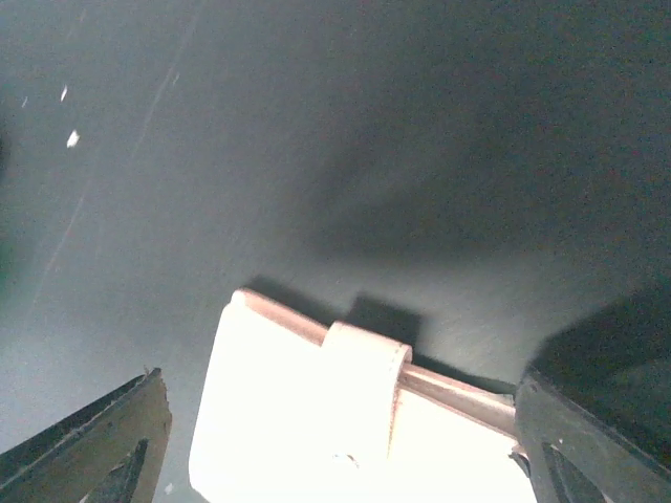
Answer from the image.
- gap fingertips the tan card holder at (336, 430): 0.022 metres
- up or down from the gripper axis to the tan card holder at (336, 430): down
